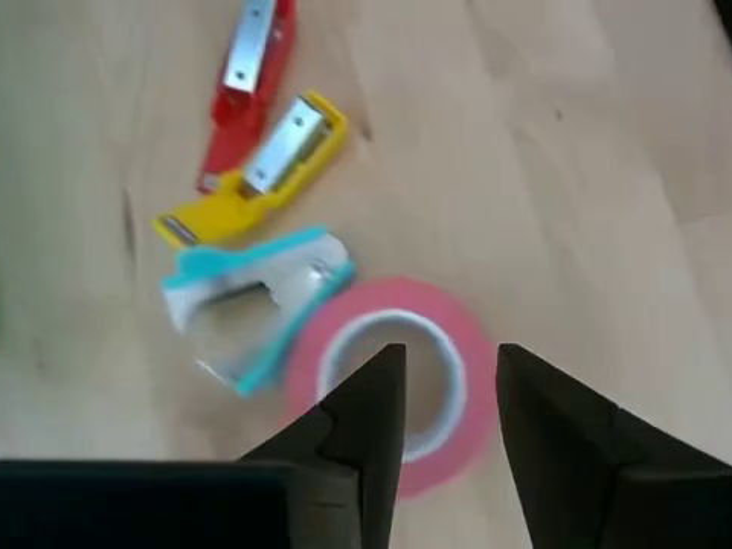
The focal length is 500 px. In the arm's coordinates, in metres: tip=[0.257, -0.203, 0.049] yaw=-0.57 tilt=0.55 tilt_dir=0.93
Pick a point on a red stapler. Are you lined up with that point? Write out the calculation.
Red stapler: at (249, 80)
Spot straight below the gripper: (427, 371)
Gap right in the image ≈ -0.063 m
Gap up in the image ≈ 0.099 m
Image right, in the arm's axes = (cos(yaw), sin(yaw)) = (cos(-0.57), sin(-0.57)) = (0.842, -0.540)
Image up, in the arm's axes = (-sin(yaw), cos(yaw)) = (0.540, 0.842)
Move = gap right × image right + gap up × image up = -0.063 × (0.842, -0.540) + 0.099 × (0.540, 0.842) = (0.000, 0.117) m
Target = tip + move = (0.257, -0.203) + (0.000, 0.117) = (0.257, -0.086) m
Length of the move = √(0.000² + 0.117²) = 0.117 m
Lined up (within 0.02 m)? 0.117 ≥ 0.02, so no
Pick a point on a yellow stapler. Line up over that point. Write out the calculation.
Yellow stapler: at (255, 171)
Spot straight below the gripper: (427, 371)
Gap right in the image ≈ -0.059 m
Gap up in the image ≈ 0.066 m
Image right, in the arm's axes = (cos(yaw), sin(yaw)) = (cos(-0.57), sin(-0.57)) = (0.842, -0.540)
Image up, in the arm's axes = (-sin(yaw), cos(yaw)) = (0.540, 0.842)
Move = gap right × image right + gap up × image up = -0.059 × (0.842, -0.540) + 0.066 × (0.540, 0.842) = (-0.014, 0.087) m
Target = tip + move = (0.257, -0.203) + (-0.014, 0.087) = (0.243, -0.116) m
Length of the move = √((-0.014)² + 0.087²) = 0.088 m
Lined up before the move (within 0.02 m)? 0.088 ≥ 0.02, so no
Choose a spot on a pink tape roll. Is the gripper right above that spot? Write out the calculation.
Pink tape roll: at (397, 295)
Spot straight below the gripper: (427, 371)
Gap right in the image ≈ -0.011 m
Gap up in the image ≈ 0.024 m
Image right, in the arm's axes = (cos(yaw), sin(yaw)) = (cos(-0.57), sin(-0.57)) = (0.842, -0.540)
Image up, in the arm's axes = (-sin(yaw), cos(yaw)) = (0.540, 0.842)
Move = gap right × image right + gap up × image up = -0.011 × (0.842, -0.540) + 0.024 × (0.540, 0.842) = (0.004, 0.026) m
Target = tip + move = (0.257, -0.203) + (0.004, 0.026) = (0.261, -0.177) m
Length of the move = √(0.004² + 0.026²) = 0.026 m
Lined up (within 0.02 m)? 0.026 ≥ 0.02, so no
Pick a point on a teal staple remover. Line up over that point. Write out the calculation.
Teal staple remover: at (250, 299)
Spot straight below the gripper: (427, 371)
Gap right in the image ≈ -0.061 m
Gap up in the image ≈ 0.024 m
Image right, in the arm's axes = (cos(yaw), sin(yaw)) = (cos(-0.57), sin(-0.57)) = (0.842, -0.540)
Image up, in the arm's axes = (-sin(yaw), cos(yaw)) = (0.540, 0.842)
Move = gap right × image right + gap up × image up = -0.061 × (0.842, -0.540) + 0.024 × (0.540, 0.842) = (-0.038, 0.053) m
Target = tip + move = (0.257, -0.203) + (-0.038, 0.053) = (0.219, -0.150) m
Length of the move = √((-0.038)² + 0.053²) = 0.065 m
Lined up before the move (within 0.02 m)? 0.065 ≥ 0.02, so no
